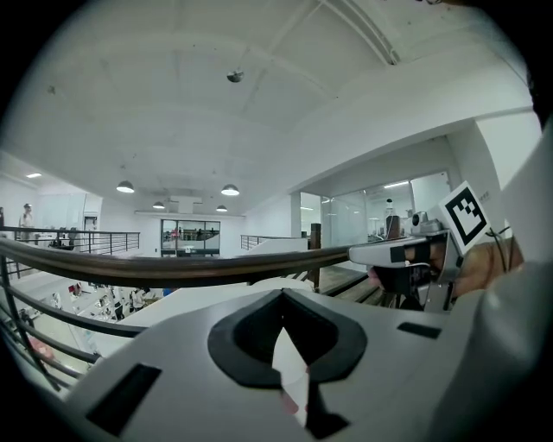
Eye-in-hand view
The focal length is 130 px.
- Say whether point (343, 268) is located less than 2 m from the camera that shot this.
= No
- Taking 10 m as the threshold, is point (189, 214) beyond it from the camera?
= No
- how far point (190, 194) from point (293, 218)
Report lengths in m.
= 4.93
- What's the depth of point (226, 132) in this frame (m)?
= 2.74
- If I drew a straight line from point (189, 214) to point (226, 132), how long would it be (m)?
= 4.16
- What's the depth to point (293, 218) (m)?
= 3.51
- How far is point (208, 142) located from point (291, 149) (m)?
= 2.24
